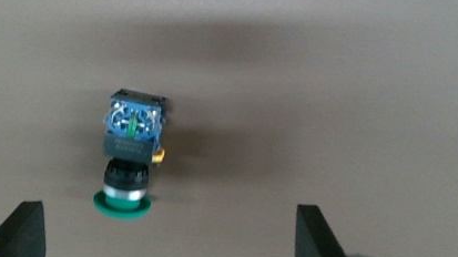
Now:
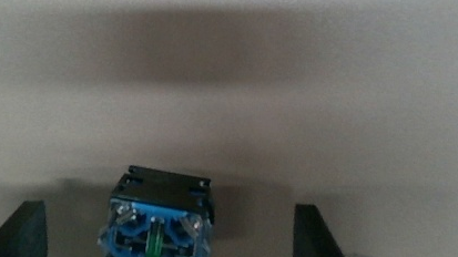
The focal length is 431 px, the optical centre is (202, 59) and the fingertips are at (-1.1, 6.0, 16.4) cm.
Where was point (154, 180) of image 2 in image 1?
[134, 94]
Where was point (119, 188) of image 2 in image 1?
[114, 95]
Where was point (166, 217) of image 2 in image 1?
[139, 109]
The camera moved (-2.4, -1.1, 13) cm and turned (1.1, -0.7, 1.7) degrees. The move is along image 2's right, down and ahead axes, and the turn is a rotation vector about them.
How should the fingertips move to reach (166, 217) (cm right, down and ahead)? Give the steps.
Same point in image 1: (139, 109)
Lens distortion: small
Without the rotation = (139, 109) rotated by (-1.1, 0.7, -1.7) degrees = (146, 119)
Parallax in y = 119 - 217 = -98 px
Pixels from centre = 119 - 59 = 60 px
Depth = (focal length * move down - pixels from centre * move ahead) / parallax = (431 * (-1.1) - 60 * 13) / (-98) = (-474.1 - 780) / (-98) = -1254.1 / (-98) = 12.8 cm
Right of the camera = (x - centre x) * depth / focal length = (166 - 202) * 12.8 / 431 = -1.1 cm
Down from the camera = (y - centre y) * depth / focal length = (217 - 59) * 12.8 / 431 = 4.7 cm
From the fingertips = (right, down, depth) - fingertips = (-1.1, 4.7, 12.8) - (-1.1, 6.0, 16.4) = (0.0, -1.3, -3.6) cm
Between the fingers? maybe
